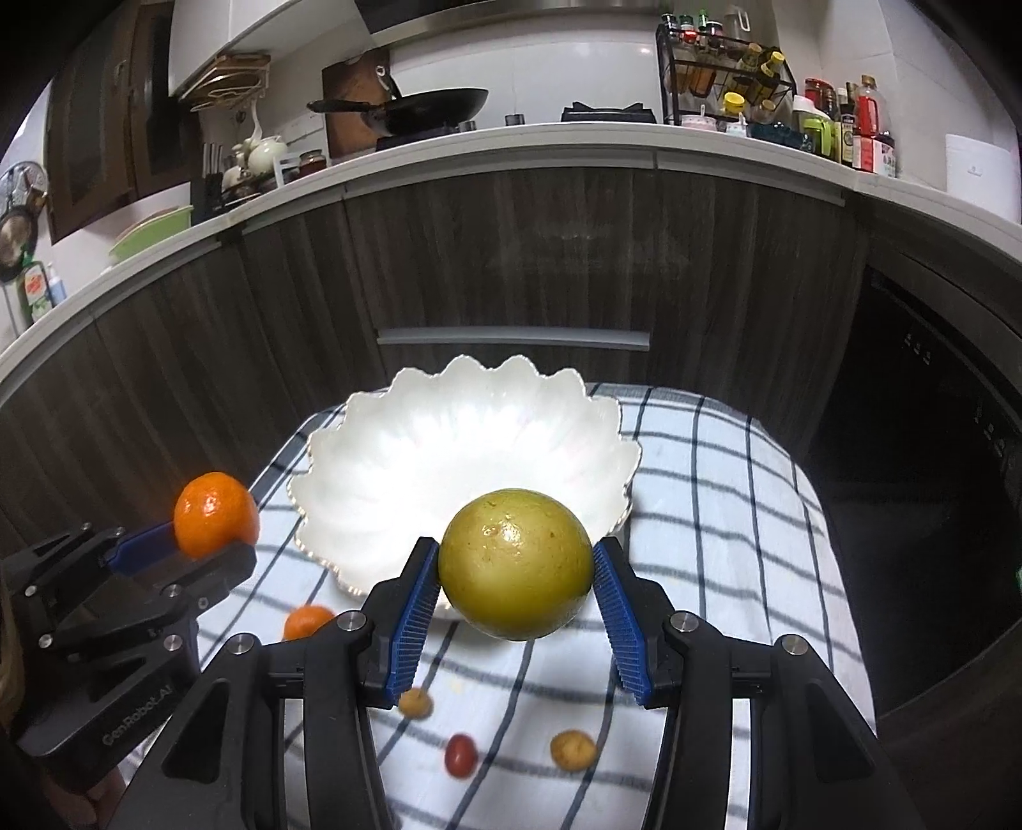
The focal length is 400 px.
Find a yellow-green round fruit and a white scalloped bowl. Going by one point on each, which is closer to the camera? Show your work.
Yellow-green round fruit: pixel (516, 554), depth ≈ 9.7 cm
White scalloped bowl: pixel (413, 451), depth ≈ 39.6 cm
Comparison: 9.7 < 39.6
Closer to the camera: yellow-green round fruit
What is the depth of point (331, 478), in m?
0.33
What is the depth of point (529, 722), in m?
0.20
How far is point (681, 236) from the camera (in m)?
0.55
